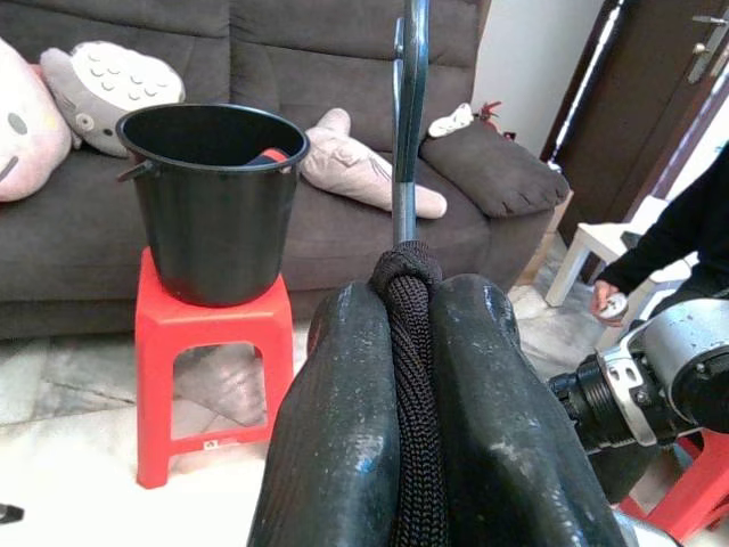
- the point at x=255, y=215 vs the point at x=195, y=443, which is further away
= point at x=195, y=443
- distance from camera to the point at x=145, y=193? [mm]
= 703
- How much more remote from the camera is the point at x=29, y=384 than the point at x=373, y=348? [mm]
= 931
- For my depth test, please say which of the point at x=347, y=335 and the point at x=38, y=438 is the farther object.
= point at x=38, y=438
